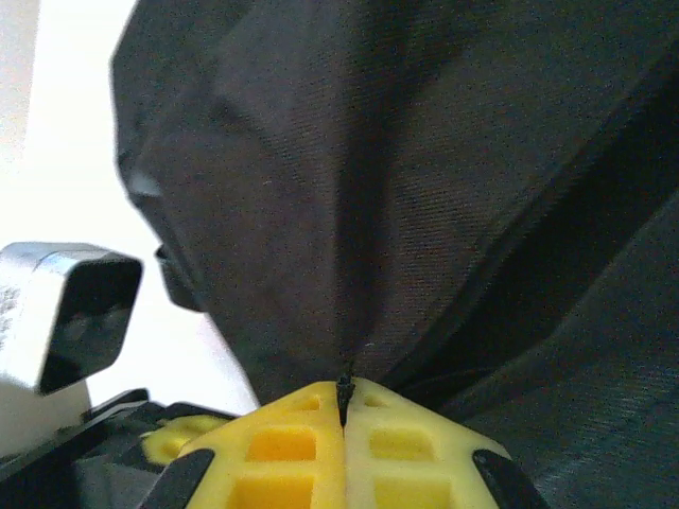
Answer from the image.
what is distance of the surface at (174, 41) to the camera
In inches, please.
around 7.9 inches
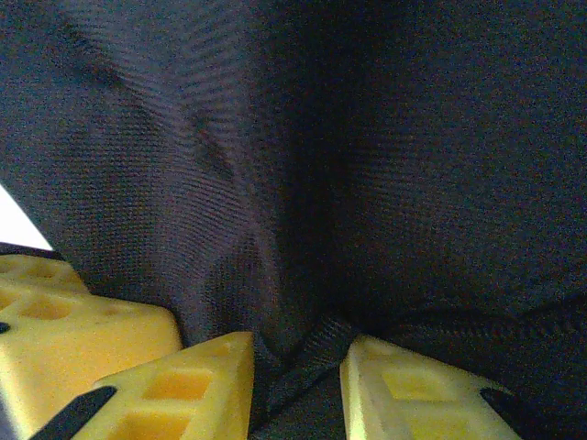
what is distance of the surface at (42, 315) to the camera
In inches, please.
around 3.4 inches
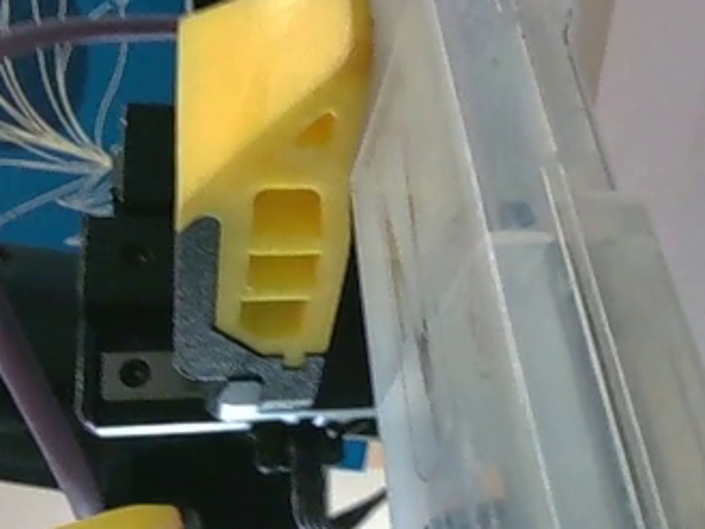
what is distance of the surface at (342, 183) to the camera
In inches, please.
around 4.7 inches
